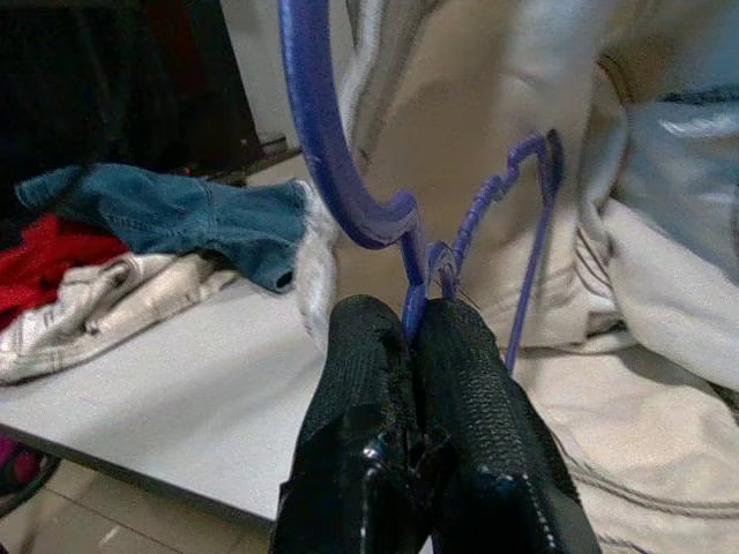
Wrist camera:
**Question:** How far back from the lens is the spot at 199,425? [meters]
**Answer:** 0.319 m

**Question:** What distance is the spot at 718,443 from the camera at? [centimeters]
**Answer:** 20.8 cm

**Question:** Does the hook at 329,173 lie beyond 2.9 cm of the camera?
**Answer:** Yes

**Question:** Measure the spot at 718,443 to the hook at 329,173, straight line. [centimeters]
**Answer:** 23.9 cm

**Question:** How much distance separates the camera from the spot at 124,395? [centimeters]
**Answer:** 38.0 cm

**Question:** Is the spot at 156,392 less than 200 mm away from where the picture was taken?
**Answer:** No

